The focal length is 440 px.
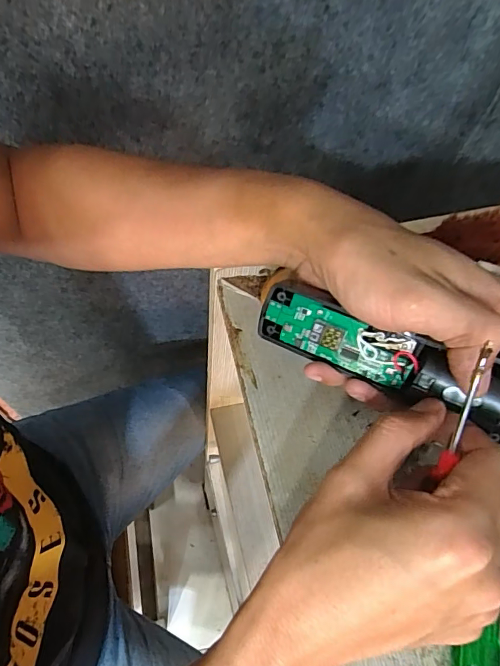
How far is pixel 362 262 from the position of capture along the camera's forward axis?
0.226m

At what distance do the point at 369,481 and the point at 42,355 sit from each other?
0.721 meters

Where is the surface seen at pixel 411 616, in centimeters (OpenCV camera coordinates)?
(6.5, 11.7, 17.0)

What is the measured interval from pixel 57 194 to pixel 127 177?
5.8 centimetres

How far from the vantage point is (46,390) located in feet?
2.886

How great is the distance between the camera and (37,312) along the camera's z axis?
669 mm

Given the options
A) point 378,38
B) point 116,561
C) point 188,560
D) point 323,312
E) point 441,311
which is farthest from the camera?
point 188,560

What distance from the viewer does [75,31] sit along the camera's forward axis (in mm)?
404

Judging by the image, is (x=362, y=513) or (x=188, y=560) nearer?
(x=362, y=513)

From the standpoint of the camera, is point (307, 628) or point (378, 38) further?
point (378, 38)

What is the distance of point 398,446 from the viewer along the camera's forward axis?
21.1cm

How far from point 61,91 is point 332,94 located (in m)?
0.275

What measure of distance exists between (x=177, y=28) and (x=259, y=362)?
307 mm

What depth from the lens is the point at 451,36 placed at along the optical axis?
53.5 cm

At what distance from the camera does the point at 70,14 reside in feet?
1.289

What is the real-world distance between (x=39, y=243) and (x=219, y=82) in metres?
0.249

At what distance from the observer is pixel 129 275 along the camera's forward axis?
671 millimetres

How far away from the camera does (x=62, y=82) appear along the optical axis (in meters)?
0.432

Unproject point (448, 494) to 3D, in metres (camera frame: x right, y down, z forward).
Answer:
(0.078, 0.067, 0.178)

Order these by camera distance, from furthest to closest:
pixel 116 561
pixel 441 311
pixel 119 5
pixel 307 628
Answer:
pixel 116 561, pixel 119 5, pixel 441 311, pixel 307 628

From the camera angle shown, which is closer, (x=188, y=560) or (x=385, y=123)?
(x=385, y=123)

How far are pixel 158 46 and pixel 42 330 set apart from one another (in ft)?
1.472

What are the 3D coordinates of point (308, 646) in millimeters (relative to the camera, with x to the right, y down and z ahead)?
(26, 138, 174)
